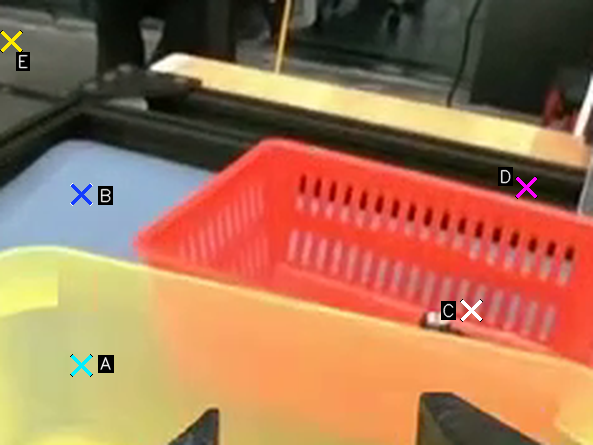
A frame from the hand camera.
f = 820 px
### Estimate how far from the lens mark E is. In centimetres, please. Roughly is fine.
330

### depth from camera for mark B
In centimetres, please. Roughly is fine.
42

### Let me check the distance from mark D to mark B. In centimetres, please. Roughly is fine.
24

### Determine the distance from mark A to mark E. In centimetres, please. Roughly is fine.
333

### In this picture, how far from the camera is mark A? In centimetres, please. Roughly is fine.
26

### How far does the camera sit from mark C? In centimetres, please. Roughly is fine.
34

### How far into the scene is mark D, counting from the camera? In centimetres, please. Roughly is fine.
45

